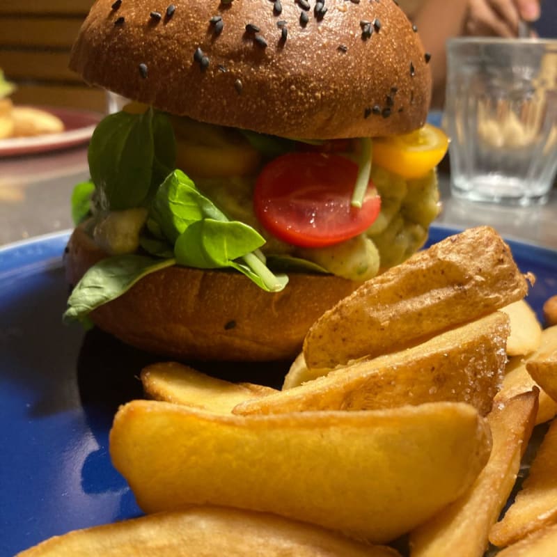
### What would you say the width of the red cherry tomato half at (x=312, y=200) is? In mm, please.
33 millimetres

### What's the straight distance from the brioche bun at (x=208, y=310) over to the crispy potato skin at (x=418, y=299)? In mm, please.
62 millimetres

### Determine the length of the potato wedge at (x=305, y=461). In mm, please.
71 millimetres

